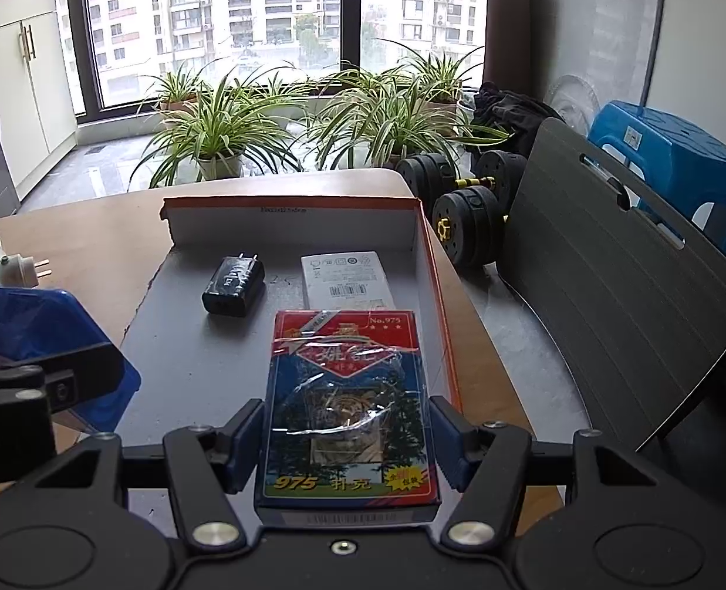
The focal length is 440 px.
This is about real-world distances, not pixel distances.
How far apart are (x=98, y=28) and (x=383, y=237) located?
6.407 ft

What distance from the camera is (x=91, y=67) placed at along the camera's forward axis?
150.2 centimetres

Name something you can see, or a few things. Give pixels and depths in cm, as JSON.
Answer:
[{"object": "black charger", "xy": [235, 285], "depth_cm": 31.0}, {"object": "white carton", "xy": [344, 277], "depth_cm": 31.3}, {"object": "open cardboard box", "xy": [293, 211], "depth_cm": 36.6}]

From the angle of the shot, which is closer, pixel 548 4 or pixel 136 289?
pixel 136 289

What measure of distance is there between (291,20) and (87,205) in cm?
154.7

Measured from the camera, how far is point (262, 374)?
276 mm

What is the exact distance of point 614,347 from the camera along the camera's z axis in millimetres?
632

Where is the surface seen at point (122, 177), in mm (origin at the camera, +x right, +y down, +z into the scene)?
(-872, -437, 1391)

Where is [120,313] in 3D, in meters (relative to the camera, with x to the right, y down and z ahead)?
(-0.197, 0.014, 0.317)

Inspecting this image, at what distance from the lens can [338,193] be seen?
18.55 inches

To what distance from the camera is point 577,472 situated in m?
0.069

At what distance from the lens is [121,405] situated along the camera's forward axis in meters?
0.144

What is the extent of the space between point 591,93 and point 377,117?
745mm

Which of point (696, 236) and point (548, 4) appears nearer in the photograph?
point (696, 236)

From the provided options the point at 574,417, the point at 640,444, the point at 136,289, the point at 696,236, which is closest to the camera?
the point at 136,289

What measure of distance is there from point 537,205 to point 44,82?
5.991ft

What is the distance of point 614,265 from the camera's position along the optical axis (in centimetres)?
63.7

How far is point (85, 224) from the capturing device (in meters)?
0.422
